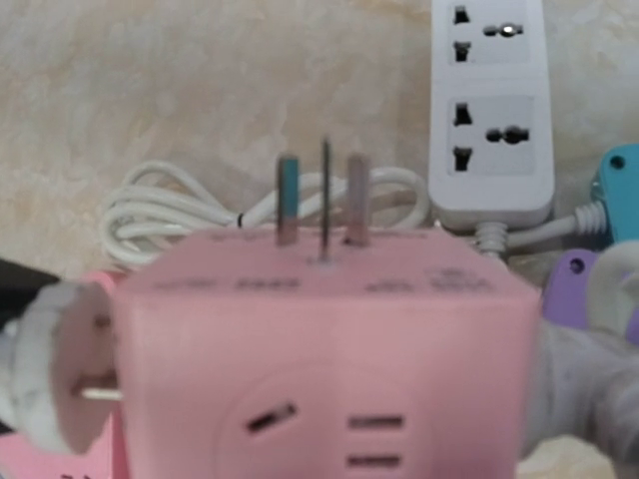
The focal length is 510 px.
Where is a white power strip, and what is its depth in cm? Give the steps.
Location: (491, 169)
Endpoints: (430, 127), (550, 127)
Size in the image = 550 - 430 = 120 px
Real size ≈ 4.7 cm
Distance from the camera = focal length · real size / size in the image = 510 · 4.7 / 120 = 20.0 cm
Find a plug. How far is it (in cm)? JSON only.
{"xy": [566, 286], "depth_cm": 18.8}
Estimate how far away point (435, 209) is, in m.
0.20
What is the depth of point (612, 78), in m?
0.21
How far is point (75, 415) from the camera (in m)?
0.09
